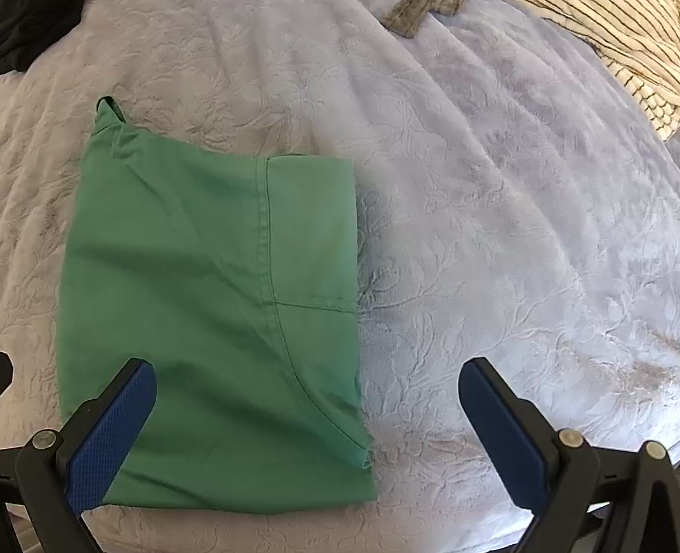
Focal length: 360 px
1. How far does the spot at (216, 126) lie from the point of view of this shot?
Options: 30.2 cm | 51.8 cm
30.2 cm
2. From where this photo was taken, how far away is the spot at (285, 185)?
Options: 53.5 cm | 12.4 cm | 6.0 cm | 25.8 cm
25.8 cm
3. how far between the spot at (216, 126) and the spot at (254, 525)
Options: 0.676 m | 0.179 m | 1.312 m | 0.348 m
0.348 m
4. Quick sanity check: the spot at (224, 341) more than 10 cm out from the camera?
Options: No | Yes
Yes
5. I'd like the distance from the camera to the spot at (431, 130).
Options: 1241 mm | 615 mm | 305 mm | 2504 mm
305 mm
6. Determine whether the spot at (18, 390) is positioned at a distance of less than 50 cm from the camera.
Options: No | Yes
Yes
